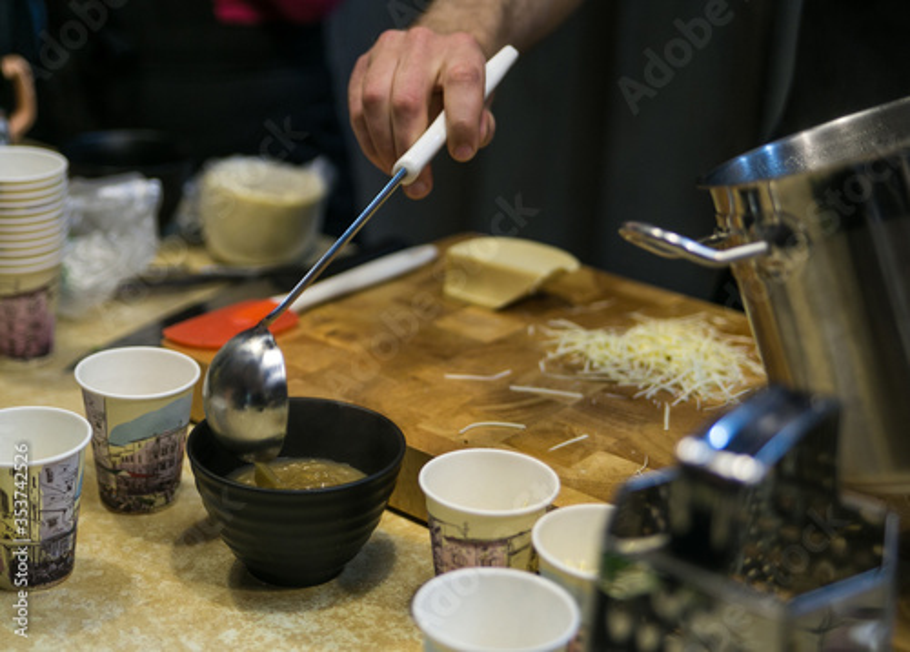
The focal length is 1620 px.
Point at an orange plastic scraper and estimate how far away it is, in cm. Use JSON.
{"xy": [312, 295], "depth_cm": 124.3}
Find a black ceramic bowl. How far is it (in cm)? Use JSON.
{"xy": [303, 514], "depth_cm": 88.5}
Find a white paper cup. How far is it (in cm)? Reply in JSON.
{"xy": [137, 423], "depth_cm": 97.2}
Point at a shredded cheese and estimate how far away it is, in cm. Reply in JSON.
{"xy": [659, 357], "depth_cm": 116.3}
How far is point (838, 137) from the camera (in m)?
0.98
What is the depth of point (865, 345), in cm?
86.2
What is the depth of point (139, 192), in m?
1.33
